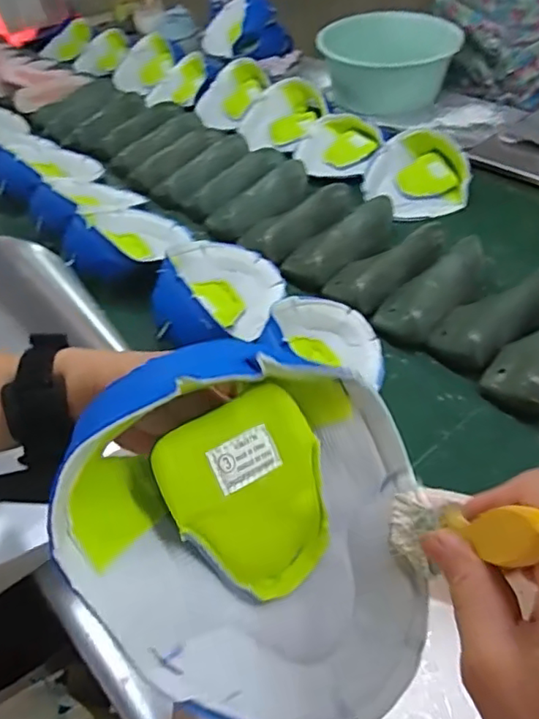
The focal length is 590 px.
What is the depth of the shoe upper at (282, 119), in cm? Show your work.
Edges: (310, 82), (250, 149)
Physical size: about 19.3 cm
Size in pixels = sqrt((310 - 250)^2 + (149 - 82)^2) = 90 px
Distance from the camera = focal length * physical size / size in pixels = 590 * 19.3 / 90 = 126.5 cm
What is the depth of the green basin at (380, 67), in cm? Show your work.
Edges: (315, 46), (462, 46)
Physical size: about 34.1 cm
Size in pixels = 462 - 315 = 147 px
Distance from the camera = focal length * physical size / size in pixels = 590 * 34.1 / 147 = 136.9 cm
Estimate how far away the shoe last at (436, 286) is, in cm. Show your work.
Edges: (383, 338), (481, 245)
Physical size: about 19.7 cm
Size in pixels = sqrt((481 - 383)^2 + (338 - 245)^2) = 135 px
Distance from the camera = focal length * physical size / size in pixels = 590 * 19.7 / 135 = 86.1 cm
